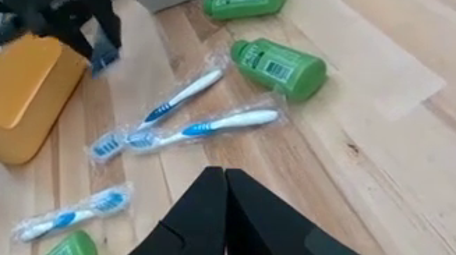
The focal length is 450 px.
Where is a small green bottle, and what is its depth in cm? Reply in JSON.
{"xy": [285, 70], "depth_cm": 35.8}
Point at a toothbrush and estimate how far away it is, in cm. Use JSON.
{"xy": [145, 141], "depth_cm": 44.6}
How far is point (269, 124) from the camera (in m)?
0.370
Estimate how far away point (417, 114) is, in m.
0.294
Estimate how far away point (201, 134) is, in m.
0.401
